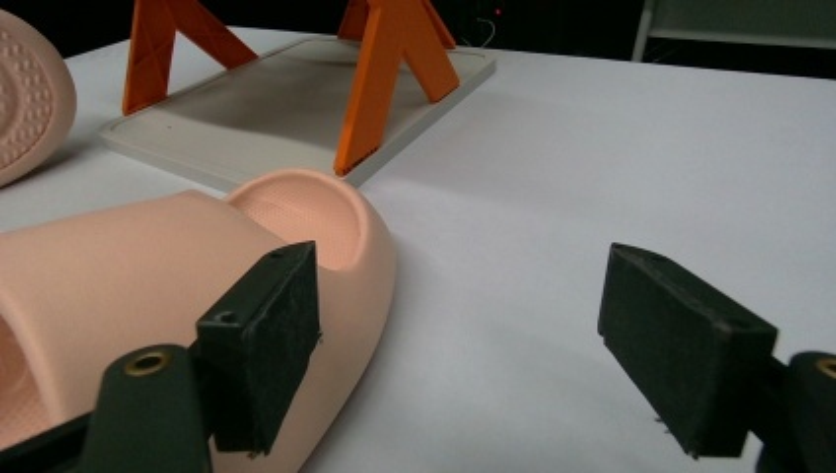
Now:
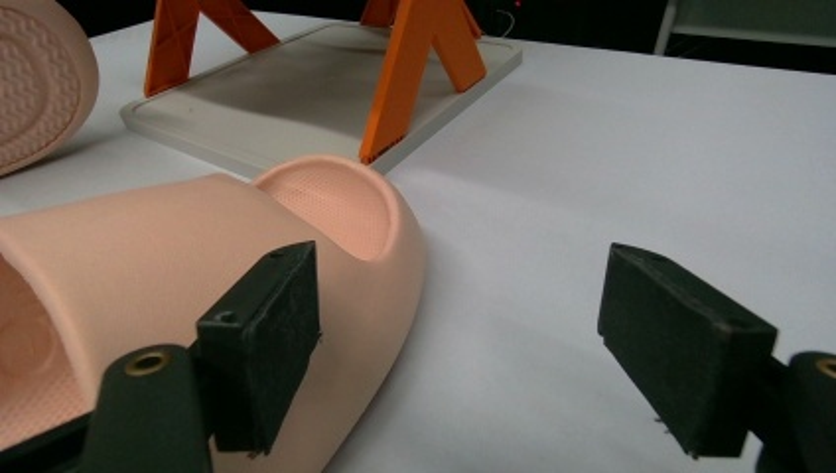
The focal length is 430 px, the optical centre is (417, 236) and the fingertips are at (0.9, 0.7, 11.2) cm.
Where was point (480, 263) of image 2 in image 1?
[452, 269]
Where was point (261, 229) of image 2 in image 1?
[231, 245]
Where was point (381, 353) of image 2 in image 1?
[354, 357]
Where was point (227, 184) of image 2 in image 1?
[199, 200]
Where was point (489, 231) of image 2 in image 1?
[462, 238]
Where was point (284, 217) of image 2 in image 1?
[255, 232]
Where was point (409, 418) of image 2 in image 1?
[384, 422]
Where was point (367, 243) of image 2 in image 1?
[337, 253]
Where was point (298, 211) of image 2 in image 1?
[270, 225]
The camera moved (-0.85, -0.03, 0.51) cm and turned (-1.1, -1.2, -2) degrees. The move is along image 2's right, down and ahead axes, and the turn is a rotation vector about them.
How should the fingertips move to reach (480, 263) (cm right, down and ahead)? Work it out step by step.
Match in image 1: (452, 269)
Lens distortion: small
With the camera's turn undone = (452, 269) rotated by (1.1, 1.2, 2) degrees = (460, 262)
Shift in x = 460 - 480 = -20 px
Pixels from centre = 460 - 417 = 43 px
Depth = (focal length * move right - pixels from centre * move ahead) / shift = (430 * (-0.85) - 43 * 0.51) / (-20) = (-365.5 - 21.93) / (-20) = -387.43 / (-20) = 19.4 cm
Right of the camera = (x - centre x) * depth / focal length = (480 - 417) * 19.4 / 430 = 2.8 cm
Down from the camera = (y - centre y) * depth / focal length = (263 - 236) * 19.4 / 430 = 1.2 cm
From the fingertips = (right, down, depth) - fingertips = (2.8, 1.2, 19.4) - (0.9, 0.7, 11.2) = (1.9, 0.5, 8.2) cm
Between the fingers? no
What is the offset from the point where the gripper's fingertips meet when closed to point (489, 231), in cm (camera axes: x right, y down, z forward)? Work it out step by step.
Match in image 1: (462, 238)
Lens distortion: small
With the camera's turn undone = (462, 238) rotated by (1.1, 1.2, 2) degrees = (471, 231)
Shift in x = 471 - 489 = -18 px
Pixels from centre = 471 - 417 = 54 px
Depth = (focal length * move right - pixels from centre * move ahead) / shift = (430 * (-0.85) - 54 * 0.51) / (-18) = (-365.5 - 27.54) / (-18) = -393.04 / (-18) = 21.8 cm
Right of the camera = (x - centre x) * depth / focal length = (489 - 417) * 21.8 / 430 = 3.7 cm
Down from the camera = (y - centre y) * depth / focal length = (231 - 236) * 21.8 / 430 = -0.3 cm
From the fingertips = (right, down, depth) - fingertips = (3.7, -0.3, 21.8) - (0.9, 0.7, 11.2) = (2.8, -1.0, 10.6) cm
Between the fingers? no
